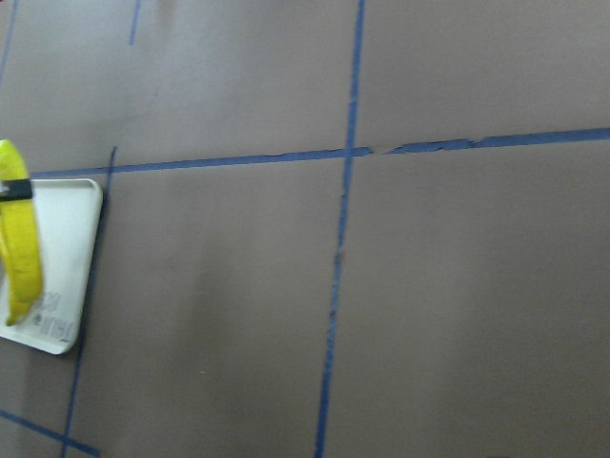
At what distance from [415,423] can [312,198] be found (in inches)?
9.83

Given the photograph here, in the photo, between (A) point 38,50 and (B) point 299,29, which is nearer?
(B) point 299,29

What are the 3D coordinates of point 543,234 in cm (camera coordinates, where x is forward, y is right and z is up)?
(38.1, 20.5, -0.6)

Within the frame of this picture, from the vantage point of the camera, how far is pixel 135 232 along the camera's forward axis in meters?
0.63

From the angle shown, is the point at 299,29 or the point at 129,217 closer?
the point at 299,29

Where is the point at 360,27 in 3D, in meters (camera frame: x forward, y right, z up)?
(0.503, 0.062, 0.228)

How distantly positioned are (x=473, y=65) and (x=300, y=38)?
21.5 centimetres

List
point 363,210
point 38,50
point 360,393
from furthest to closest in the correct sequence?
point 38,50
point 363,210
point 360,393

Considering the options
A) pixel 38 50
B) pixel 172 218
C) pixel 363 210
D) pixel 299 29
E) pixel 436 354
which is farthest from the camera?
pixel 38 50

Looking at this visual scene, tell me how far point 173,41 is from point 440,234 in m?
0.49

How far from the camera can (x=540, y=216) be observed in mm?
384

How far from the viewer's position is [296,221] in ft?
1.65

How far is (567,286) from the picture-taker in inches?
14.41

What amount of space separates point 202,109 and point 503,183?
399 millimetres

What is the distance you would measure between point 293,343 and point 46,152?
591mm

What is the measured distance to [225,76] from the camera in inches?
23.31

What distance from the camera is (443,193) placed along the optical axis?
0.43 meters

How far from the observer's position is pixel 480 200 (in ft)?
1.34

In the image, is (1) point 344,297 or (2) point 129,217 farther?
(2) point 129,217

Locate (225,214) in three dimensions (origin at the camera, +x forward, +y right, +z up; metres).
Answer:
(0.555, -0.102, 0.017)

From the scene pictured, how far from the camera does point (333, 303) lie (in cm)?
46.5

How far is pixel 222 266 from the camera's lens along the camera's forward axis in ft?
1.78

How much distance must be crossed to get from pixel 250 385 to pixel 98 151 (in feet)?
1.47
